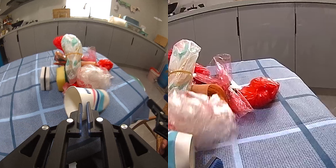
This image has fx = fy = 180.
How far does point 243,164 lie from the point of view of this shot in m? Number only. 0.206
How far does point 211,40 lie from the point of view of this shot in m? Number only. 1.433
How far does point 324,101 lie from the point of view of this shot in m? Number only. 1.235
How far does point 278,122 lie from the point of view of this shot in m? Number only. 0.280
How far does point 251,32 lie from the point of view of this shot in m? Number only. 1.304
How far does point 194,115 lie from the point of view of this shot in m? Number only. 0.217
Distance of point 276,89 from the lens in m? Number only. 0.330
